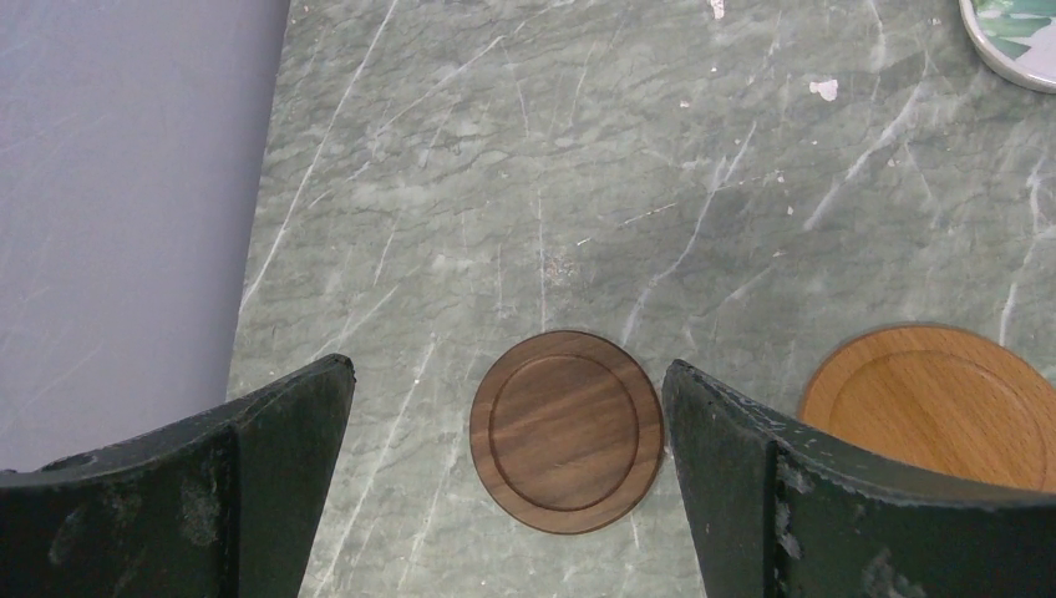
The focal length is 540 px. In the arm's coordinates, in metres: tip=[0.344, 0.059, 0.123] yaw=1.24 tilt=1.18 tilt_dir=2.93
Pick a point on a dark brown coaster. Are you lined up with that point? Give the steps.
Dark brown coaster: at (567, 431)
Going straight down, the gripper lands at: (578, 401)
Offset right in the picture ≈ -0.005 m
Offset up in the picture ≈ -0.013 m
Picture right, in the arm's axes = (cos(yaw), sin(yaw)) = (cos(1.24), sin(1.24)) = (0.325, 0.946)
Picture up, in the arm's axes = (-sin(yaw), cos(yaw)) = (-0.946, 0.325)
Move = offset right × picture right + offset up × picture up = -0.005 × (0.325, 0.946) + (-0.013) × (-0.946, 0.325) = (0.011, -0.009) m
Goal = tip + move = (0.344, 0.059) + (0.011, -0.009) = (0.355, 0.050) m
Distance to move = √(0.011² + (-0.009)²) = 0.014 m
Lined up (within 0.02 m)? 0.014 < 0.02, so yes
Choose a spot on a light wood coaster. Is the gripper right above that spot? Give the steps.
Light wood coaster: at (934, 404)
Going straight down, the gripper lands at: (578, 401)
Offset right in the picture ≈ 0.139 m
Offset up in the picture ≈ -0.004 m
Picture right, in the arm's axes = (cos(yaw), sin(yaw)) = (cos(1.24), sin(1.24)) = (0.325, 0.946)
Picture up, in the arm's axes = (-sin(yaw), cos(yaw)) = (-0.946, 0.325)
Move = offset right × picture right + offset up × picture up = 0.139 × (0.325, 0.946) + (-0.004) × (-0.946, 0.325) = (0.049, 0.130) m
Goal = tip + move = (0.344, 0.059) + (0.049, 0.130) = (0.393, 0.189) m
Distance to move = √(0.049² + 0.130²) = 0.139 m
Lined up (within 0.02 m)? 0.139 ≥ 0.02, so no
